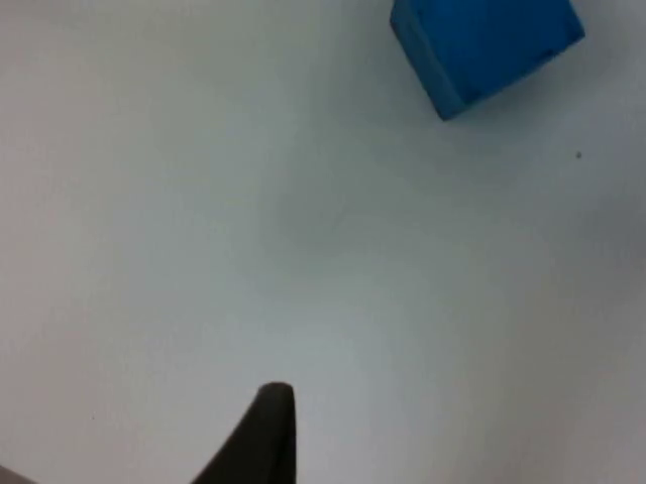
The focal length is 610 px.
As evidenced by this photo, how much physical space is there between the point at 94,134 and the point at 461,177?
0.170 m

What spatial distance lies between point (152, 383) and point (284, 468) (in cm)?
20.9

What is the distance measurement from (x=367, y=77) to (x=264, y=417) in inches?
8.39

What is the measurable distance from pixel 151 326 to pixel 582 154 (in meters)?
0.212

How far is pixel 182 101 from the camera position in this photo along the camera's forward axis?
28.5cm

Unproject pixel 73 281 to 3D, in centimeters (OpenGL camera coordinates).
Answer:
(-11.6, -1.0, -28.9)

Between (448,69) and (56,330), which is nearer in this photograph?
(448,69)

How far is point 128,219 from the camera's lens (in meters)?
0.287

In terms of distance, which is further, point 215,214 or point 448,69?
point 215,214

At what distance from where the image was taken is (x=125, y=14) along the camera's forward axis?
285mm

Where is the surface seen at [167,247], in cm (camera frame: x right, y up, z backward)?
(-7.2, 0.6, -28.7)

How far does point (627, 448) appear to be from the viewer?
283mm

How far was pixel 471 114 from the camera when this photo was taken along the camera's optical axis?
280mm

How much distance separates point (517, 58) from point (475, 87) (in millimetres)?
18

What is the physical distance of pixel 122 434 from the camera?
292 millimetres

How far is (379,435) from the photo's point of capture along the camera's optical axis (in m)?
0.287

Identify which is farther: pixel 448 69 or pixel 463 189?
pixel 463 189

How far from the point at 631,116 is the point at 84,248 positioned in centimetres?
25.6

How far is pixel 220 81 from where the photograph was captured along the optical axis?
284 mm

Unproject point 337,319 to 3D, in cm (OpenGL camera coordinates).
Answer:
(0.7, -2.8, -28.5)

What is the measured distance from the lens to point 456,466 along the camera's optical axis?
286mm
